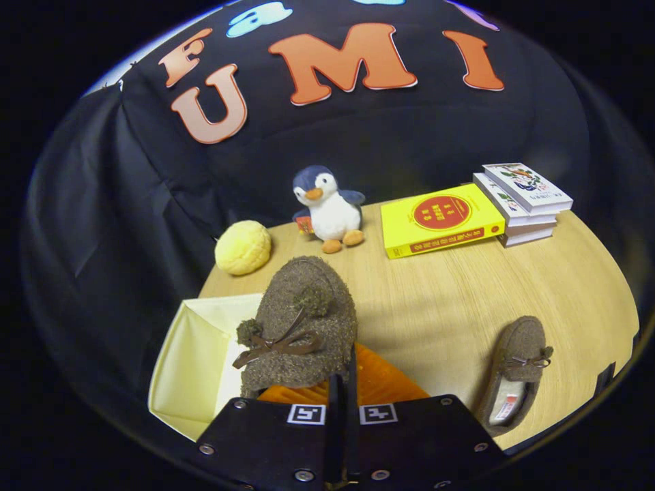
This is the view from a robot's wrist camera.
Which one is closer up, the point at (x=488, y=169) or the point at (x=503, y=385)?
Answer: The point at (x=503, y=385)
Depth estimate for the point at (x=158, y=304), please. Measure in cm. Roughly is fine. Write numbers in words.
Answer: Seventy-five centimetres
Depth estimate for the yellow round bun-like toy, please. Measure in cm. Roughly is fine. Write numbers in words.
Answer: Fifty-four centimetres
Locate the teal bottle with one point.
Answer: No teal bottle in this image
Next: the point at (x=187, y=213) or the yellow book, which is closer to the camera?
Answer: The yellow book
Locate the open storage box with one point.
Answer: (x=187, y=361)
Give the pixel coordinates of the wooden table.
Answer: (x=447, y=300)
